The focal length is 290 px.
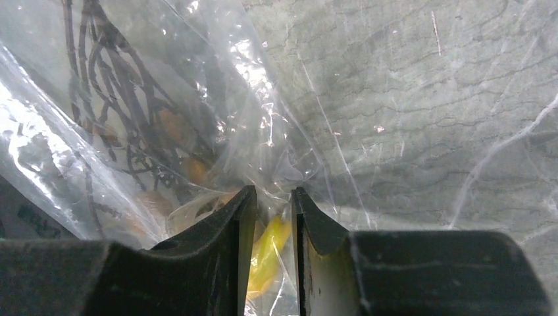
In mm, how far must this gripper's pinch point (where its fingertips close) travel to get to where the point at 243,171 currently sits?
22

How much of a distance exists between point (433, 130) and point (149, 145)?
0.160 metres

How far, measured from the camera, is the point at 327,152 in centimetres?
12.9

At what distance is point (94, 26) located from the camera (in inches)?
5.79

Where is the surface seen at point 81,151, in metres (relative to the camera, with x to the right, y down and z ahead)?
(-0.141, -0.003, 0.197)

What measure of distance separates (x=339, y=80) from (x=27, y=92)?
209 mm

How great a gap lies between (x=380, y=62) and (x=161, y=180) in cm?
15.2

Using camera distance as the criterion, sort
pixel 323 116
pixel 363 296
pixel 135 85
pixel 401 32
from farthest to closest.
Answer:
pixel 135 85, pixel 323 116, pixel 401 32, pixel 363 296

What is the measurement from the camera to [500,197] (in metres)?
0.104

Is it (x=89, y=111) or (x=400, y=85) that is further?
(x=89, y=111)

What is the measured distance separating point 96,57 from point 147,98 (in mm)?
36

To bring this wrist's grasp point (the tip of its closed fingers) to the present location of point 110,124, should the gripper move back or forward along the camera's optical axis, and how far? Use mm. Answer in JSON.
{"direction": "forward", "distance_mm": 33}

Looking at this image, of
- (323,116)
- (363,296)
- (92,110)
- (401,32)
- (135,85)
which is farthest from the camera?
(92,110)

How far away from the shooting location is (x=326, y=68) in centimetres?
10.8

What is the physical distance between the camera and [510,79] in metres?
0.084

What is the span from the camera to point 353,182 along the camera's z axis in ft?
0.433

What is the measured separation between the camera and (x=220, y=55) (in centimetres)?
12.6

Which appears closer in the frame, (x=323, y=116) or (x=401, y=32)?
(x=401, y=32)

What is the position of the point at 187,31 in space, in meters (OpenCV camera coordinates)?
(-0.043, -0.055, 0.126)

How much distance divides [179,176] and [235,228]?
0.098 m

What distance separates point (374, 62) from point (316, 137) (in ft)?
0.136

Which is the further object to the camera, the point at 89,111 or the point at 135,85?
the point at 89,111

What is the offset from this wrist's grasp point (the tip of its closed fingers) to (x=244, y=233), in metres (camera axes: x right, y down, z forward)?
(-0.010, 0.012, -0.034)

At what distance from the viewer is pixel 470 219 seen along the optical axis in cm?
11.4

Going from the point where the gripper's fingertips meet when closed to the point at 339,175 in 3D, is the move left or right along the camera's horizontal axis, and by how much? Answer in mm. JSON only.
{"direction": "right", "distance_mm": 32}

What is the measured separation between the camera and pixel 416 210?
124mm

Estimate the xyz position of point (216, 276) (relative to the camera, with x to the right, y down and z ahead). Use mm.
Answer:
(-16, 29, 69)
